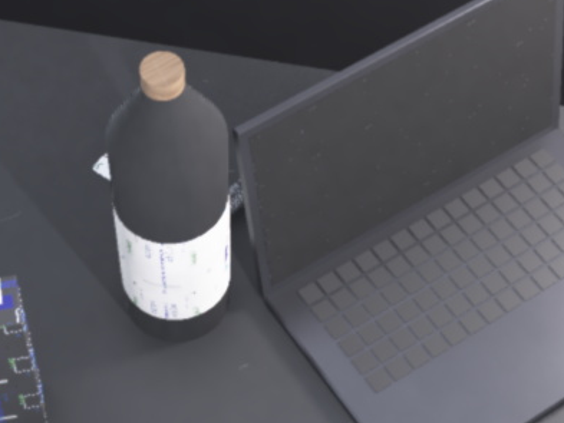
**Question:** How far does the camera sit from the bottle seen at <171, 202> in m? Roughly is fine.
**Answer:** 1.1 metres.

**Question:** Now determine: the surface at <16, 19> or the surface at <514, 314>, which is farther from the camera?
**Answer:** The surface at <16, 19>.

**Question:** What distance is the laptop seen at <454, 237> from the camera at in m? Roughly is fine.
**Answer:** 1.3 metres.

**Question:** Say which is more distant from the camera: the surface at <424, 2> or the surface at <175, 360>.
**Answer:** The surface at <424, 2>.

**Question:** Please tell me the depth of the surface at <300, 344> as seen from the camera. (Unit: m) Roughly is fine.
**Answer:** 1.3 metres.

